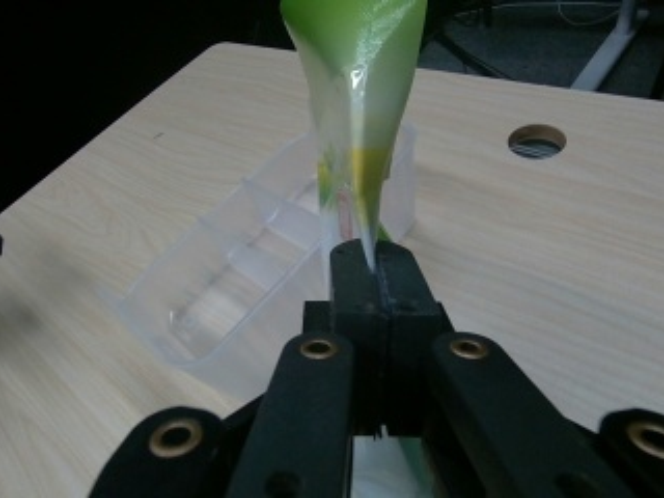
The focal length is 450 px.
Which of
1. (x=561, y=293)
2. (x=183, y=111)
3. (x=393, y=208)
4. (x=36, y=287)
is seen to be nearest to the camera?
(x=561, y=293)

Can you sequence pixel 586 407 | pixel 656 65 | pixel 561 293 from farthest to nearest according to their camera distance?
pixel 656 65, pixel 561 293, pixel 586 407

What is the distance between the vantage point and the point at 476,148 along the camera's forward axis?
16.85 inches

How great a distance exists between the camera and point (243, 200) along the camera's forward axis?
39.9 centimetres

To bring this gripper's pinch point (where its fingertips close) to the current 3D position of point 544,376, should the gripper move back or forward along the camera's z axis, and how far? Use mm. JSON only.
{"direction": "forward", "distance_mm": 174}

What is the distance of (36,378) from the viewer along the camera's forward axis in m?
0.390

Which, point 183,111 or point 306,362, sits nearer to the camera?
point 306,362

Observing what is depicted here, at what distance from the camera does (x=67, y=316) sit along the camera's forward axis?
1.403 feet

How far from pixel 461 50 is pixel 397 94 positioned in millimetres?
1770

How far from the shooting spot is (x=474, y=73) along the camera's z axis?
1571mm

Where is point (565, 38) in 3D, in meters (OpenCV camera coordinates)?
(0.806, -0.728, 1.553)

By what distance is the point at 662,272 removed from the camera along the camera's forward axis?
309 millimetres

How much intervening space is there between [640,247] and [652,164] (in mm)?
89

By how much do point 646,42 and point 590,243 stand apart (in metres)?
1.505

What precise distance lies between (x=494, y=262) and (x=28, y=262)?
48.7cm

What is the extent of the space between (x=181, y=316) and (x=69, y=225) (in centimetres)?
23.2

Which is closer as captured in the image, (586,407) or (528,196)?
(586,407)

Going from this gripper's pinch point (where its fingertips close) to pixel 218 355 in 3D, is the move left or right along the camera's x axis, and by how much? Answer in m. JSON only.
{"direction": "left", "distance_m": 0.072}

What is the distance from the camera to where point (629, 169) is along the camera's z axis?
1.210 feet

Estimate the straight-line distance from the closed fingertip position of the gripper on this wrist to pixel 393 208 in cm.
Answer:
25.3

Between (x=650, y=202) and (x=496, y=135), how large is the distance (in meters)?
0.142

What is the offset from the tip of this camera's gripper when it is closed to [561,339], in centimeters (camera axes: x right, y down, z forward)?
(14.4, 5.3, 18.6)

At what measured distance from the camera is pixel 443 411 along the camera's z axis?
7.1cm

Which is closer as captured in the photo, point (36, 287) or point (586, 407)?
point (586, 407)

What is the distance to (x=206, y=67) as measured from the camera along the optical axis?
683mm

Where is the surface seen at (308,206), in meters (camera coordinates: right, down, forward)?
(-0.023, -0.041, 0.431)

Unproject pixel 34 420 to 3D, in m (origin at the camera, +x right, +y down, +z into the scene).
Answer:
(-0.243, 0.140, 0.364)
